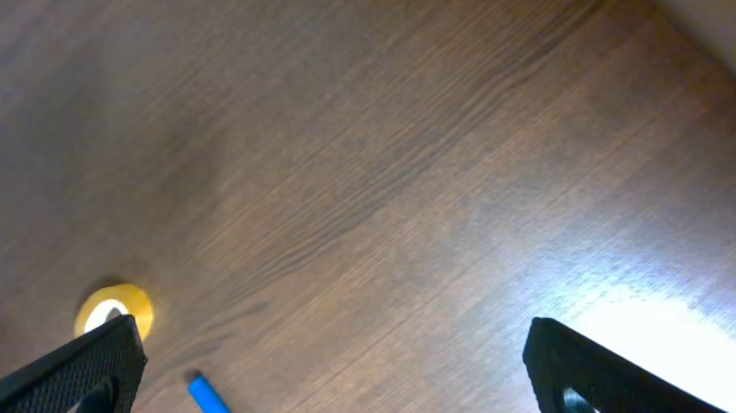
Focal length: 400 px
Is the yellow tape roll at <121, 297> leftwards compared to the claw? Yes
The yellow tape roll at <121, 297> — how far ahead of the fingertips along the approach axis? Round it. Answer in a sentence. The along-axis distance from the fingertips to the yellow tape roll at <121, 297> works out to 17 cm.
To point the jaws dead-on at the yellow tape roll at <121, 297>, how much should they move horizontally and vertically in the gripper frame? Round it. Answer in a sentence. The sideways and vertical offset from the gripper's axis to the yellow tape roll at <121, 297> is 17 cm left and 13 cm down.
